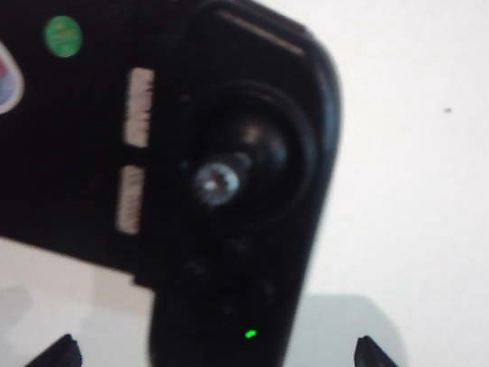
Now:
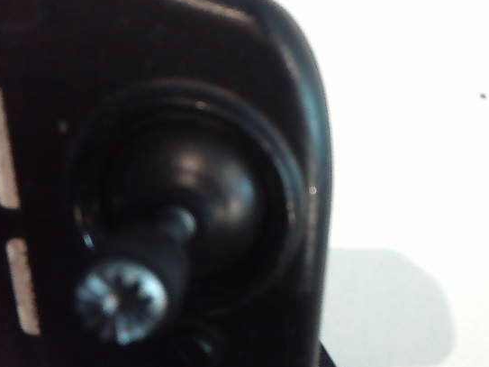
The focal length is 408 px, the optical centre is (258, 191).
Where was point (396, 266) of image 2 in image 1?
[371, 228]
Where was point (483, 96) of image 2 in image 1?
[448, 110]
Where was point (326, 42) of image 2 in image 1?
[343, 57]
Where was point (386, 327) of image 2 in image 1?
[358, 276]
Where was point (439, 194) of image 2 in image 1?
[408, 176]
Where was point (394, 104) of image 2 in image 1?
[384, 106]
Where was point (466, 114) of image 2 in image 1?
[432, 120]
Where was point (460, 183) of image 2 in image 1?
[424, 170]
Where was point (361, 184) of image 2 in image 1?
[354, 161]
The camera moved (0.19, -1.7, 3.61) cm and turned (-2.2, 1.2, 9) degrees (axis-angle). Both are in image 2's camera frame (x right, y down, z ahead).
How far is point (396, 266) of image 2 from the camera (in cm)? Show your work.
Match in image 1: (371, 228)
Lens distortion: small
Without the rotation = (371, 228) rotated by (2.2, -1.2, -9) degrees = (365, 195)
Disparity in y = 195 - 266 = -71 px
Pixels from centre = 195 - 191 = 4 px
Depth = (focal length * move down - pixels from centre * move ahead) / disparity = (408 * (-1.7) - 4 * 3.61) / (-71) = (-693.6 - 14.44) / (-71) = -708.04 / (-71) = 10.0 cm
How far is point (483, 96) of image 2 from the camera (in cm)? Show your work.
Match in image 1: (448, 110)
Lens distortion: small
Without the rotation = (448, 110) rotated by (2.2, -1.2, -9) degrees = (423, 66)
Disparity in x = 423 - 483 = -60 px
Pixels from centre = 423 - 258 = 165 px
Depth = (focal length * move right - pixels from centre * move ahead) / disparity = (408 * 0.19 - 165 * 3.61) / (-60) = (77.52 - 595.65) / (-60) = -518.13 / (-60) = 8.6 cm
